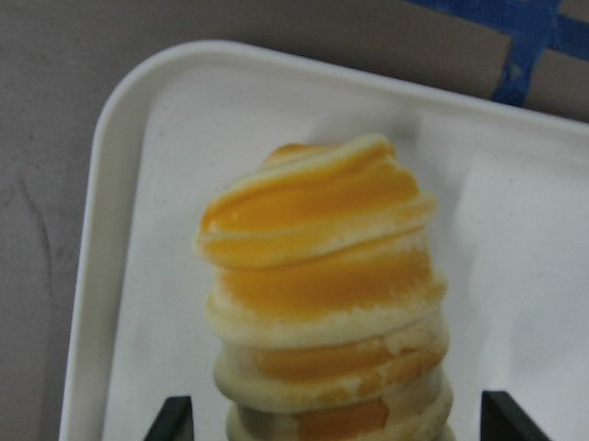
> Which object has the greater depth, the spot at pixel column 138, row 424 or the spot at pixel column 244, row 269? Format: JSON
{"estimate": "spot at pixel column 138, row 424"}
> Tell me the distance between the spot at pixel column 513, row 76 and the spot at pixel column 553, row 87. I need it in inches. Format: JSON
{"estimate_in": 0.5}
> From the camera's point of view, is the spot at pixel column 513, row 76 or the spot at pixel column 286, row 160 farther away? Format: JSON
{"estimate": "spot at pixel column 513, row 76"}
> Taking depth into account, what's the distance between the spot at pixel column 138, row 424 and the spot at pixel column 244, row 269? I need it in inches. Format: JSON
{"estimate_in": 3.4}
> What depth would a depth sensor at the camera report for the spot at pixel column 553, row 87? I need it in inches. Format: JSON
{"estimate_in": 5.8}
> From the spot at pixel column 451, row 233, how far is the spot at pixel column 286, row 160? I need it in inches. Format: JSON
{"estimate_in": 2.5}
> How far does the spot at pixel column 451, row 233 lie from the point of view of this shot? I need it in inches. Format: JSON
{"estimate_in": 6.1}
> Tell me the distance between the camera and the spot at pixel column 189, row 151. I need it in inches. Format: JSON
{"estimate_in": 5.8}
